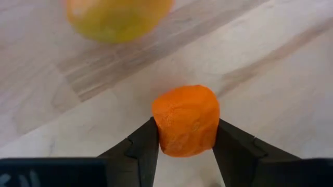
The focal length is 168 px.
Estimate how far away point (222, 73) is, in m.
0.13
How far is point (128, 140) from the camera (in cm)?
7.2
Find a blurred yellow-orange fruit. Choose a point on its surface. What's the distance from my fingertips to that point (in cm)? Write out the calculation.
Where the fingertips would meet: pixel (183, 122), depth: about 10.9 cm
Blurred yellow-orange fruit: pixel (117, 18), depth: about 6.8 cm
Forward = object depth - fingertip depth = 6.8 - 10.9 = -4.1 cm
Right of the fingertips: about -3.1 cm
Down from the fingertips: about -4.9 cm
Total distance = sqrt(forward^2 + right^2 + down^2) = sqrt((-4.1)^2 + (-3.1)^2 + (-4.9)^2) = 7.1 cm
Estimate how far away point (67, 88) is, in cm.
10.2
